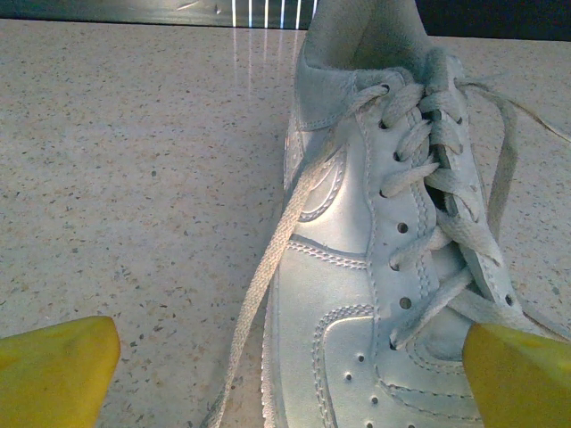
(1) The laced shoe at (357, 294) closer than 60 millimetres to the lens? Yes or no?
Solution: no
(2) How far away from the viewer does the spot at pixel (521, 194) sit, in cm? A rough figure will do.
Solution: 25 centimetres
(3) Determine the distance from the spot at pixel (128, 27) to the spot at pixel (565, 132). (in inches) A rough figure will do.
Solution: 18 inches
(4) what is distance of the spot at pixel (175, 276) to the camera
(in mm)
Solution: 185 millimetres
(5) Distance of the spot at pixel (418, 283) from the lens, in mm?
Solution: 110 millimetres
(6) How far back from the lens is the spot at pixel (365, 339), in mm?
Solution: 111 millimetres
